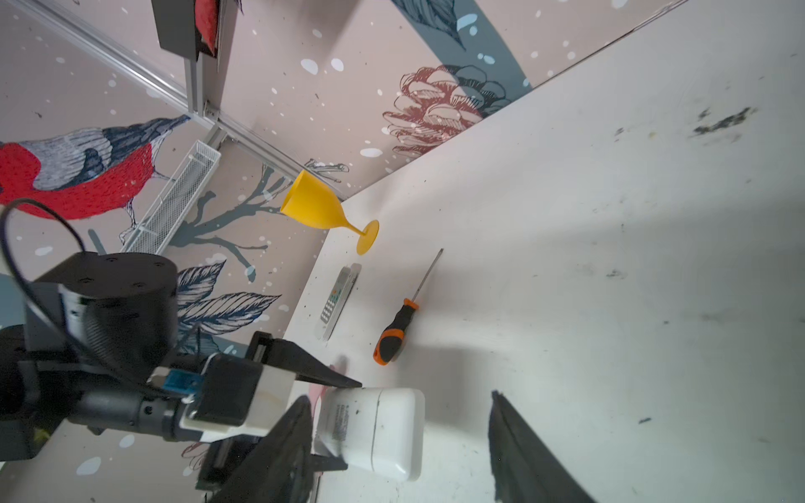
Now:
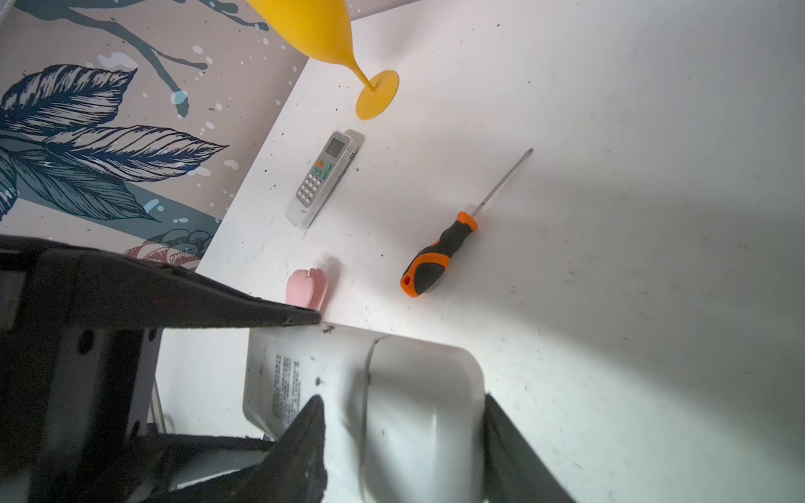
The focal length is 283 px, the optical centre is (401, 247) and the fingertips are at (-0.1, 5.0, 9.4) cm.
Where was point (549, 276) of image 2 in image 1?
[454, 326]
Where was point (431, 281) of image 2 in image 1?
[393, 350]
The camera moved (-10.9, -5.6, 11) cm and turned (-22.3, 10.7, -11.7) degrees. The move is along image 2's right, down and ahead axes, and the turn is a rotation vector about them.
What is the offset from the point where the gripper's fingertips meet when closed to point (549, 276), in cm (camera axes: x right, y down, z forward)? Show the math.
Match in image 1: (454, 326)
Lens distortion: small
Without the rotation = (454, 326) rotated by (22.3, -10.7, 11.7) degrees = (394, 217)
Parallax in x = 394 - 549 = -155 px
Pixels from centre = 394 - 401 = -7 px
Depth = (focal length · move right - pixels from centre · move ahead) / parallax = (283 · (-10.9) - (-7) · 11) / (-155) = (-3084.7 - (-77)) / (-155) = -3007.7 / (-155) = 19.4 cm
Right of the camera ≈ 10.1 cm
Down from the camera ≈ 1.8 cm
Offset = (right, down, depth) - fingertips = (10.1, 1.8, 19.4) - (-0.1, 5.0, 9.4) = (10.2, -3.2, 10.0) cm
Between the fingers? no
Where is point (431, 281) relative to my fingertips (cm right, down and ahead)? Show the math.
Match in image 1: (393, 350)
Lens distortion: small
Without the rotation = (393, 350) rotated by (22.3, -10.7, 11.7) degrees = (332, 228)
Parallax in x = 332 - 431 = -99 px
Pixels from centre = 332 - 401 = -69 px
Depth = (focal length · move right - pixels from centre · move ahead) / parallax = (283 · (-10.9) - (-69) · 11) / (-99) = (-3084.7 - (-759)) / (-99) = -2325.7 / (-99) = 23.5 cm
Right of the camera ≈ 2.5 cm
Down from the camera ≈ 2.6 cm
Offset = (right, down, depth) - fingertips = (2.5, 2.6, 23.5) - (-0.1, 5.0, 9.4) = (2.6, -2.4, 14.1) cm
Between the fingers? no
